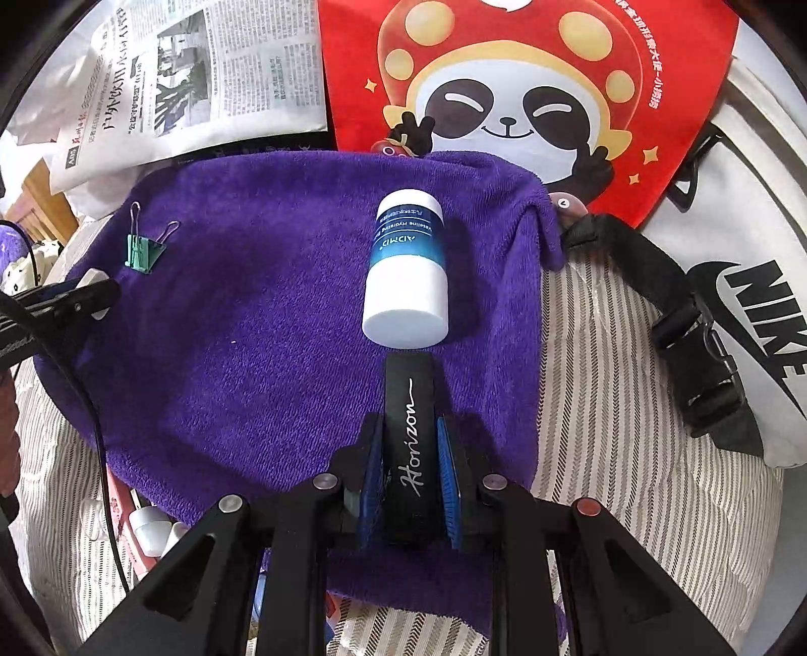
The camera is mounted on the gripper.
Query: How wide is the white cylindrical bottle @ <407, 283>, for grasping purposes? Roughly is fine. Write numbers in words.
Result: Thirty-two millimetres
